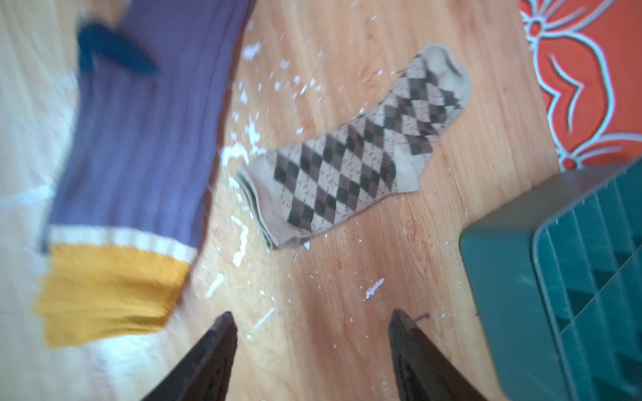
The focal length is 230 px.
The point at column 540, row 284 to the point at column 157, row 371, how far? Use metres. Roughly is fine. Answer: 0.33 m or so.
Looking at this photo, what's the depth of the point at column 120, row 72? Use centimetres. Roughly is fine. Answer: About 16 cm from the camera.
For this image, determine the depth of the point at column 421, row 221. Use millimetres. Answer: Estimated at 271 mm.
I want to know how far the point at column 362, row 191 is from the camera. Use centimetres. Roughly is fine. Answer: The camera is 23 cm from the point at column 362, row 191.
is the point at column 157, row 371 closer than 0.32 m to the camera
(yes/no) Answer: Yes
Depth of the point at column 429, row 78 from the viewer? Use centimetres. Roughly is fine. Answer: About 28 cm.
